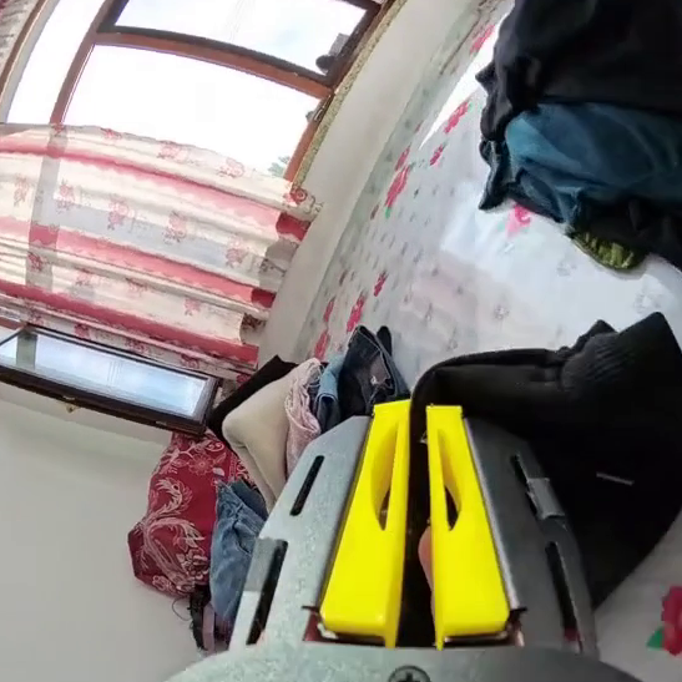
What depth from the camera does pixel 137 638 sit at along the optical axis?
121.8cm

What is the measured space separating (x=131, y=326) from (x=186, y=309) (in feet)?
1.283

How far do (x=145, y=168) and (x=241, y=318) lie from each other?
1.080m

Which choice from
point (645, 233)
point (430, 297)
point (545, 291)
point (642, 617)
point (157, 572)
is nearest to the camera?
point (642, 617)

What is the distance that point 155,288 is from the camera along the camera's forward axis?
81.39 inches

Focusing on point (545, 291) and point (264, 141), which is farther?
point (264, 141)

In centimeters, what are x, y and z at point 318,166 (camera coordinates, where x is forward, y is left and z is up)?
(192.9, 15.2, 100.4)

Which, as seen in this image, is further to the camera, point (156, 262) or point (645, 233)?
point (156, 262)

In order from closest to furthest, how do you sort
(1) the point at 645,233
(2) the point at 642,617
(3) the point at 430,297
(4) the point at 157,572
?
1. (2) the point at 642,617
2. (1) the point at 645,233
3. (3) the point at 430,297
4. (4) the point at 157,572

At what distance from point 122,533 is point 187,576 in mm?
726

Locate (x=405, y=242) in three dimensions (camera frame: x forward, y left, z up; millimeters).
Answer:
(1188, -215, 345)

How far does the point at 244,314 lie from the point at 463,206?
162.0 cm

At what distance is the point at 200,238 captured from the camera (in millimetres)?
1983

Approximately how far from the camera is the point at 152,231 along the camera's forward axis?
1.920 meters

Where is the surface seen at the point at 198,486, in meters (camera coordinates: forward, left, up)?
(1.732, 0.804, -0.754)

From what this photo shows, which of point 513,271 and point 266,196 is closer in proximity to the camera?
point 513,271

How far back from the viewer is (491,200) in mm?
712

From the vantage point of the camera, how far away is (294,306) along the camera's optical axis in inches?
86.75

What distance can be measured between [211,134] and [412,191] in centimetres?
136.6

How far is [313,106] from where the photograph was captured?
77.63 inches

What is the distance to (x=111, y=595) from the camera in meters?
1.366

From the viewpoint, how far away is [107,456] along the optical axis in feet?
7.419

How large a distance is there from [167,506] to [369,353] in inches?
56.82
